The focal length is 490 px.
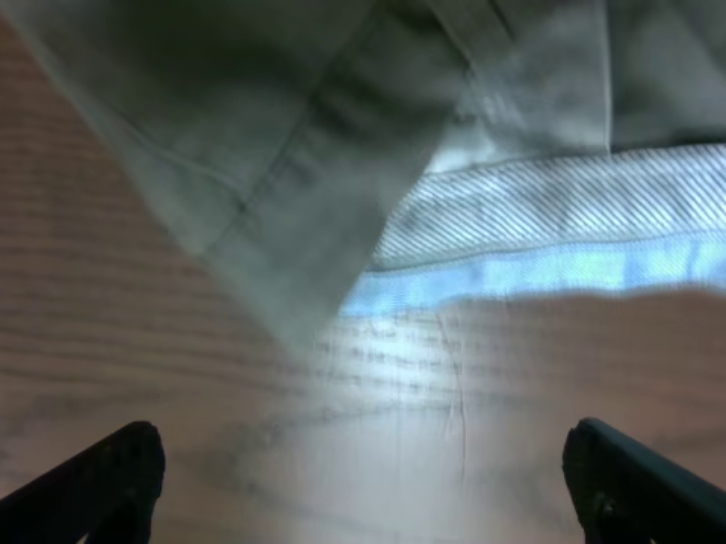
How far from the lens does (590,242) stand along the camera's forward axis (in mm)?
136

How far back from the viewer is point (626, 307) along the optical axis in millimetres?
146

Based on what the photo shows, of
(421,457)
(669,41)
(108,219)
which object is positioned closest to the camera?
(669,41)

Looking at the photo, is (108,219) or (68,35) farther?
(108,219)

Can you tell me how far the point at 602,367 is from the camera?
6.17 inches

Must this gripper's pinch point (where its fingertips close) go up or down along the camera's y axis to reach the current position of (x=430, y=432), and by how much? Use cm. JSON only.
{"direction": "down", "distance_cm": 2.2}

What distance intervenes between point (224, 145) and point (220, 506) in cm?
14.5

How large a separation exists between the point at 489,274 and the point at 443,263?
0.014m

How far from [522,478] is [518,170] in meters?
0.117

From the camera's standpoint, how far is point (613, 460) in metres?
0.078

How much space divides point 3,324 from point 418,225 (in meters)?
0.133

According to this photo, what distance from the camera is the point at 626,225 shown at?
0.133 m

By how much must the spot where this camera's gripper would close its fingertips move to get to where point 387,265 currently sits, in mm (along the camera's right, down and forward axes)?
(8, -36, 46)

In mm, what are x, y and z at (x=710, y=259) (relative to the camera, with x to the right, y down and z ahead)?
(99, -4, 138)

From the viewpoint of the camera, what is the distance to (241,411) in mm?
169

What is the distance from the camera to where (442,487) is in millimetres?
184

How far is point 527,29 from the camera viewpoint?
0.113 m

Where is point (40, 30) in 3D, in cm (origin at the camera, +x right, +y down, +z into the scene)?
(-7.6, -5.7, 11.6)

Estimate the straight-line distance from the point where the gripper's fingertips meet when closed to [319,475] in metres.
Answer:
0.098

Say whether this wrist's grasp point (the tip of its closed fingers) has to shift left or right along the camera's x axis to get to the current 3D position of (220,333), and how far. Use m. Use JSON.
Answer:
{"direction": "left", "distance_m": 0.044}

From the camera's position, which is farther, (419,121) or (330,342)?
(330,342)

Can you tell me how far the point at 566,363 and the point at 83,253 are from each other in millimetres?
151

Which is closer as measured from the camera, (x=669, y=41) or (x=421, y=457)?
(x=669, y=41)

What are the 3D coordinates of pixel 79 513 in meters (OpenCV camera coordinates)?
(-0.040, 0.034, 0.069)

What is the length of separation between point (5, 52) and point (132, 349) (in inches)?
3.49

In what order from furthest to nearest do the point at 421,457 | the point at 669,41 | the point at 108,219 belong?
the point at 421,457 → the point at 108,219 → the point at 669,41

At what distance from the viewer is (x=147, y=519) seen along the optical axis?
0.298ft
